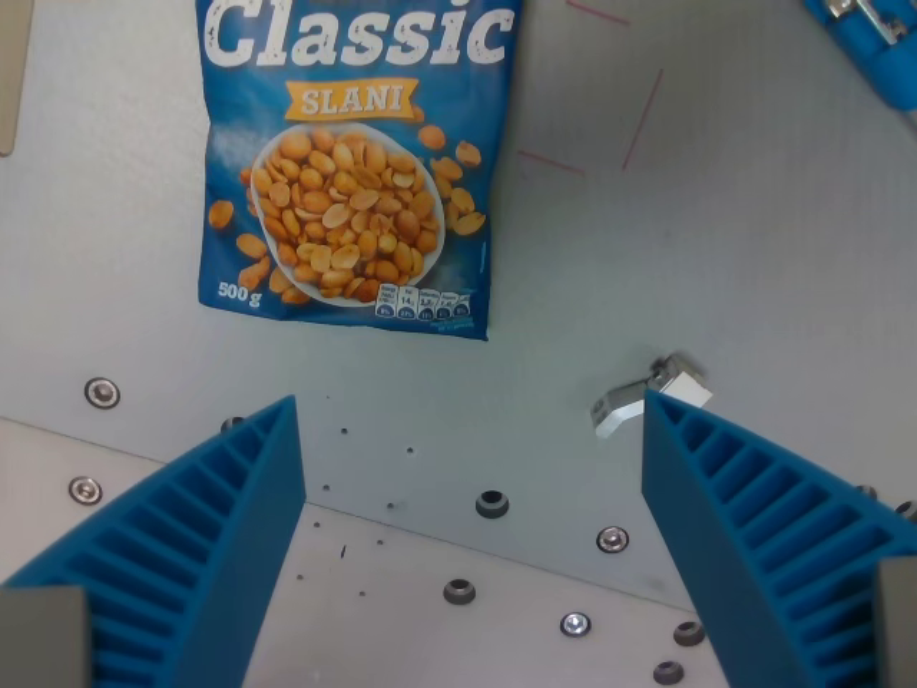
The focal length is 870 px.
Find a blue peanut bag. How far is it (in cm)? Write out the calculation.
Pixel: (358, 111)
Edge pixels: (207, 169), (493, 169)
Size in the image = 493 - 207 = 286 px
Real size ≈ 11.4 cm
Depth = focal length * real size / size in the image = 870 * 11.4 / 286 = 34.7 cm
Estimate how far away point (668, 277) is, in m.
0.373
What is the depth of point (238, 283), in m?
0.361
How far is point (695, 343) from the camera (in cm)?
38.6
